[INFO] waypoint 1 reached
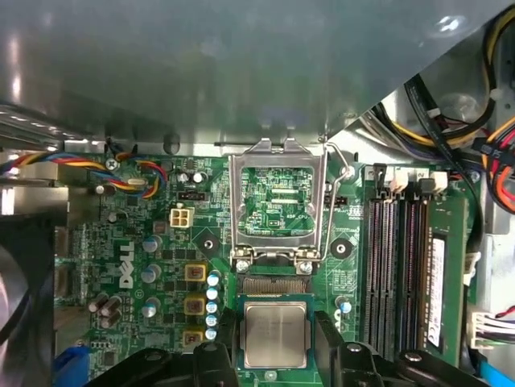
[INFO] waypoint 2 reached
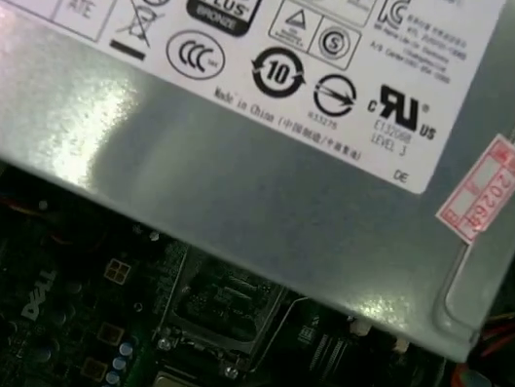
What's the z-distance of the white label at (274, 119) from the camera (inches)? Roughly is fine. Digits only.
2
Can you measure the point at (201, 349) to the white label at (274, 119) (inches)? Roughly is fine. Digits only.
6
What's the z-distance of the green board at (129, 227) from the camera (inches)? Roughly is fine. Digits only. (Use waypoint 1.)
7
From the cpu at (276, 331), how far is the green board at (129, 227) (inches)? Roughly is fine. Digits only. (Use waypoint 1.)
4
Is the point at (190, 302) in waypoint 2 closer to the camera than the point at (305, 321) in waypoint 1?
no
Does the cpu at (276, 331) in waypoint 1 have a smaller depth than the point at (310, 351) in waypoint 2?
yes
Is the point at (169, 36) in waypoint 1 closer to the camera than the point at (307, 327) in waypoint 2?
yes
